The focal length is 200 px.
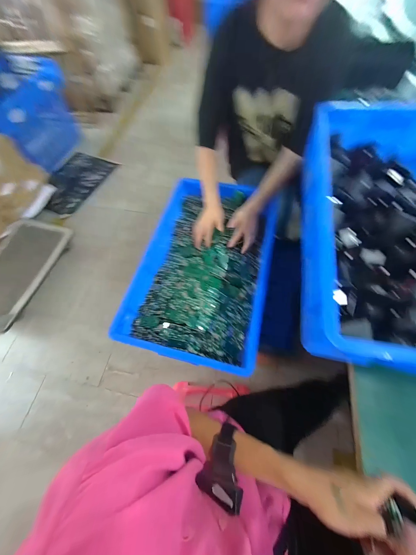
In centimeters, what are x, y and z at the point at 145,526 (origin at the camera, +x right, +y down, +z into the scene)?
(-4.4, 17.7, 14.0)

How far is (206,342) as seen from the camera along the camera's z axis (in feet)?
2.01

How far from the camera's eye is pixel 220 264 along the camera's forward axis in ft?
2.23

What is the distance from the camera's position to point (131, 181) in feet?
5.90

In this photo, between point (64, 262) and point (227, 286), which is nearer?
point (227, 286)

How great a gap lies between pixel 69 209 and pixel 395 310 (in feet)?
6.24

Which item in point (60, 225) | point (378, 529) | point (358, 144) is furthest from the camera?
point (60, 225)

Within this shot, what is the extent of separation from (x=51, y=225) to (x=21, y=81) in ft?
3.28

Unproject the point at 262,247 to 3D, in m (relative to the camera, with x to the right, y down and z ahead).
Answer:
(0.188, -0.105, 0.677)

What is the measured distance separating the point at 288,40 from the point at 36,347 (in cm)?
173.0

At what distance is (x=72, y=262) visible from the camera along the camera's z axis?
4.583 feet

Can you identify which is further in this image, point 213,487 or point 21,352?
point 21,352

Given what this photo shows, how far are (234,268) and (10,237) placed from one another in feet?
5.45

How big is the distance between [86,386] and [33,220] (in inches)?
49.51

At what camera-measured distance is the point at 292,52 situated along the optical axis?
54.9 cm

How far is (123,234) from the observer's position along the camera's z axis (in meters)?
1.68

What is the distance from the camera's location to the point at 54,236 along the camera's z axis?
144.5 centimetres

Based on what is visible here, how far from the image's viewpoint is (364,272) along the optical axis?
0.37 m

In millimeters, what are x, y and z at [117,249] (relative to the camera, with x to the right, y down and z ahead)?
(-750, -234, 1629)

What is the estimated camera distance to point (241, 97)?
62.2cm

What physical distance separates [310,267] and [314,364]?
535 millimetres

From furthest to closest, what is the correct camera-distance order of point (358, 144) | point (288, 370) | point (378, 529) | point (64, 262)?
1. point (64, 262)
2. point (288, 370)
3. point (358, 144)
4. point (378, 529)
